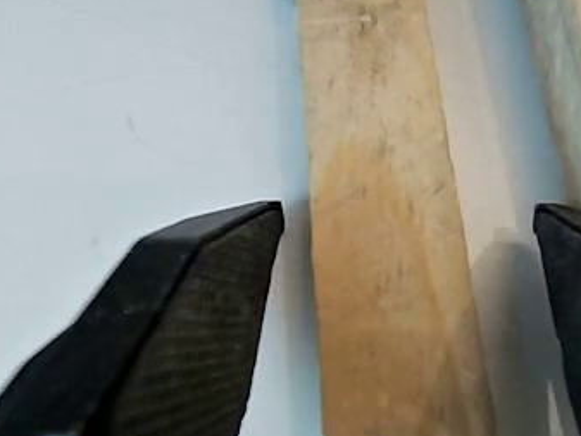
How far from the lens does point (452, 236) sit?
0.278 feet

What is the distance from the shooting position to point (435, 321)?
8.1 cm

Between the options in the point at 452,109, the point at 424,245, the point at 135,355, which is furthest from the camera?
the point at 452,109

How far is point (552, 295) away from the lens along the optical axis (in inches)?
3.30

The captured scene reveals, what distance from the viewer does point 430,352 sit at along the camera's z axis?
0.080m

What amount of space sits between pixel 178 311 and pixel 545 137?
82 millimetres

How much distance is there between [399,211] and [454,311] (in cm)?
1.9

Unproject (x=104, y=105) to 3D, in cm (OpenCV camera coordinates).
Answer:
(-3.6, -2.3, 11.4)

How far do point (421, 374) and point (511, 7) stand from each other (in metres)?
0.089

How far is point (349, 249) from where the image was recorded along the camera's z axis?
87 millimetres

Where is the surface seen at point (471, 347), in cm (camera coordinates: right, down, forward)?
(2.8, 2.0, 7.9)

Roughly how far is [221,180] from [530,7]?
7.7 centimetres

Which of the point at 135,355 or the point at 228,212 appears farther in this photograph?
the point at 228,212

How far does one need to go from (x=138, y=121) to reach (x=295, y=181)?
0.109ft

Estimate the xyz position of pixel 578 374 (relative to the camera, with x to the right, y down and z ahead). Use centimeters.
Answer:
(4.4, 2.4, 7.5)

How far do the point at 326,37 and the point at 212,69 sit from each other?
28mm

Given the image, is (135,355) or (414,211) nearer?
(135,355)

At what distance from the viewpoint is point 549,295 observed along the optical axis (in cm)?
8.7

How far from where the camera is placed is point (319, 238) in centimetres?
8.9

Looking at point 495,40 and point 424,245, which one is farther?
point 495,40

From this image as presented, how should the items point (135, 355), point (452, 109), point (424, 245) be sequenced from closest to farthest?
point (135, 355), point (424, 245), point (452, 109)

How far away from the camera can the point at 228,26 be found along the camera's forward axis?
0.118 metres

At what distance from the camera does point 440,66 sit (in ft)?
0.367
